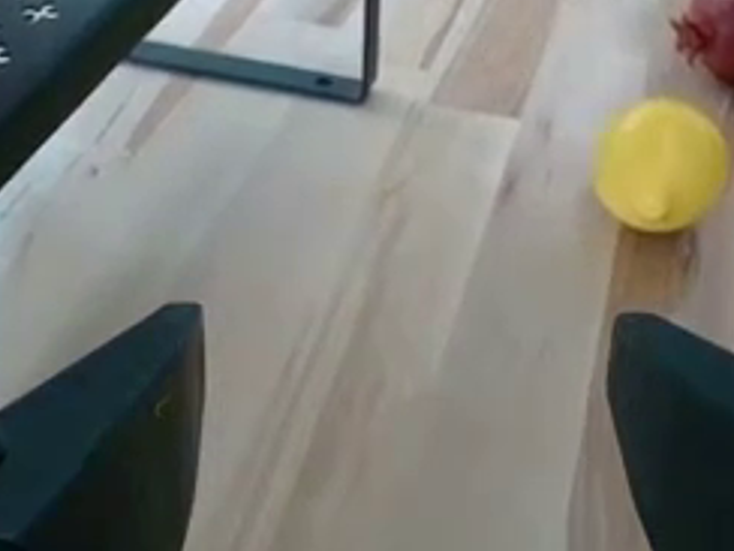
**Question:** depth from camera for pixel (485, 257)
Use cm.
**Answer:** 33 cm.

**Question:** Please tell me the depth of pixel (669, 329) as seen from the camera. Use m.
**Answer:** 0.10 m.

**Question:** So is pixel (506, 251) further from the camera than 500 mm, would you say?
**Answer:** No.

